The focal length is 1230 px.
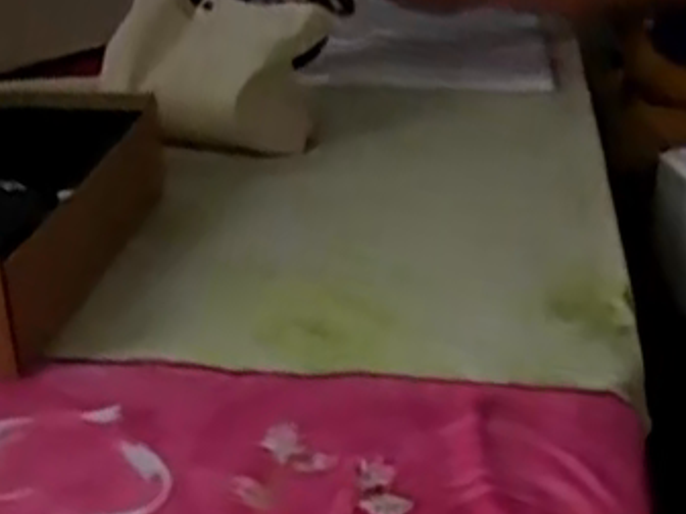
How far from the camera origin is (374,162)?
1.141 meters

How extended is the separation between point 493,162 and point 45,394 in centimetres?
54.6

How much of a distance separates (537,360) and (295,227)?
0.244 meters

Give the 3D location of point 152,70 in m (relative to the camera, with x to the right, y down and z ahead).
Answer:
(-0.172, -0.167, 1.135)

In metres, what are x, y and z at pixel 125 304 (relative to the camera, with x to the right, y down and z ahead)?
(-0.152, 0.034, 0.864)

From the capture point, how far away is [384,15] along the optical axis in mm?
1508

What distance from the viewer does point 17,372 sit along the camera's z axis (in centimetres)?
77.4

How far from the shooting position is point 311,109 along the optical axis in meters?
1.218

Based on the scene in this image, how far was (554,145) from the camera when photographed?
1191 mm

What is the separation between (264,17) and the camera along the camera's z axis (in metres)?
1.108

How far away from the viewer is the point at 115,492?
26.06 inches

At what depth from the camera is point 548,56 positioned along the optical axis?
4.769 feet

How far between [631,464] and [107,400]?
314mm

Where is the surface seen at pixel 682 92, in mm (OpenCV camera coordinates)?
(445, -213, 1620)

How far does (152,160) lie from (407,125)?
0.295m
